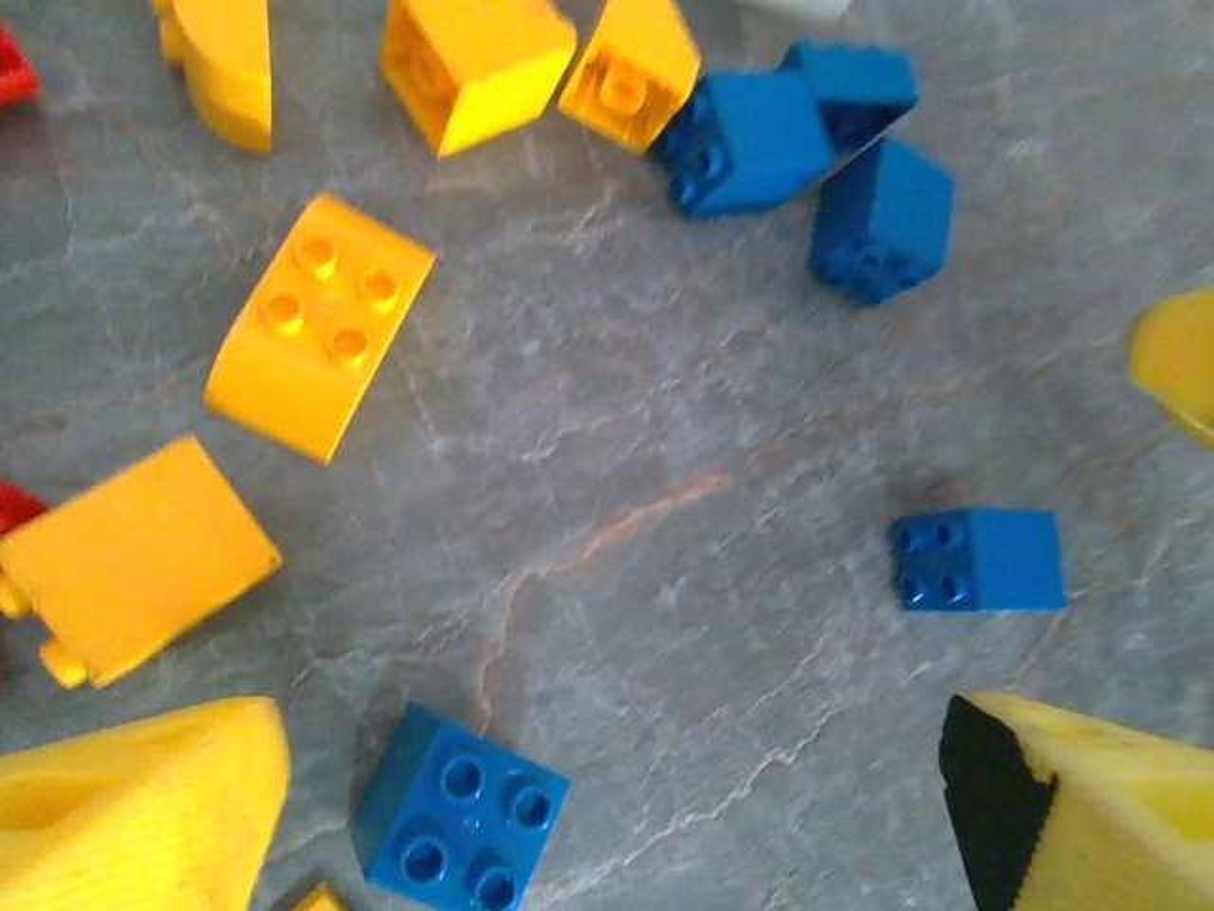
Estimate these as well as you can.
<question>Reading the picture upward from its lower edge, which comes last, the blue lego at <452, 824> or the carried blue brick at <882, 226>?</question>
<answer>the carried blue brick</answer>
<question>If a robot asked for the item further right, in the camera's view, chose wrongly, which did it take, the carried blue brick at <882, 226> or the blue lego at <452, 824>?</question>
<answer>the blue lego</answer>
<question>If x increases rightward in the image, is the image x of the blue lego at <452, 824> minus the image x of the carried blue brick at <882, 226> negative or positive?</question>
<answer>negative</answer>
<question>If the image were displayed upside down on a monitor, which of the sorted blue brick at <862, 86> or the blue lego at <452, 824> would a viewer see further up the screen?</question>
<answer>the blue lego</answer>
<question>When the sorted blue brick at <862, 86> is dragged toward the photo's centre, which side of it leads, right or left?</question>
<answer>left</answer>
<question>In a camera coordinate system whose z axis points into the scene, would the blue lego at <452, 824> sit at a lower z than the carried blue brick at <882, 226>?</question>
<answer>yes</answer>
